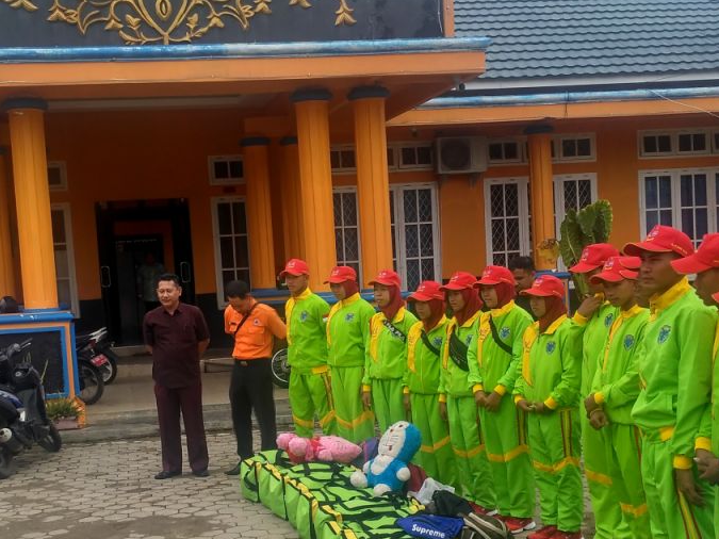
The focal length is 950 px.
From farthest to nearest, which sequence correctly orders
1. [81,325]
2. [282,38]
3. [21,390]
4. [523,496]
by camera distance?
[81,325] > [282,38] > [21,390] > [523,496]

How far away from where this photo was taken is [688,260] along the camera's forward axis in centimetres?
405

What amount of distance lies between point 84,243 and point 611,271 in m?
10.0

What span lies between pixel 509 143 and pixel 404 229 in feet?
6.54

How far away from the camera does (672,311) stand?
4088 millimetres

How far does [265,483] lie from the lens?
6486 mm

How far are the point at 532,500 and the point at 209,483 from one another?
274 cm

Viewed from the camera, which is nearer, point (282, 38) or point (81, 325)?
point (282, 38)

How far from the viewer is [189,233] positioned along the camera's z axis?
1373 cm

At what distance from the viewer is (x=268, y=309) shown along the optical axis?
792 centimetres

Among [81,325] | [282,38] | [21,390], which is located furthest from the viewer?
[81,325]

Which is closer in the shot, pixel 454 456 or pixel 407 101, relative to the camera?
pixel 454 456

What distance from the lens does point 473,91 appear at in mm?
13295

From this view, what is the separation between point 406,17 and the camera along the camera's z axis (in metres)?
10.3

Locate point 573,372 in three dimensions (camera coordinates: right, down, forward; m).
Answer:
(1.20, 0.58, 5.37)

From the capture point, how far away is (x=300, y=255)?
1258 centimetres

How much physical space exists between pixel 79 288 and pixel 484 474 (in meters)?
8.77

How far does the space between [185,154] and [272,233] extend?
170cm

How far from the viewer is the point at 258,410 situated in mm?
7852

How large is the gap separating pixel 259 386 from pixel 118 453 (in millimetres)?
1923

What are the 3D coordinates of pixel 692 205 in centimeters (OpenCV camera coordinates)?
(491, -94, 1430)

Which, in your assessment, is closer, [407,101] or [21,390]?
[21,390]

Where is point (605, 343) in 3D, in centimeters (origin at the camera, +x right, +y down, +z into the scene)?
(129, 39, 506)
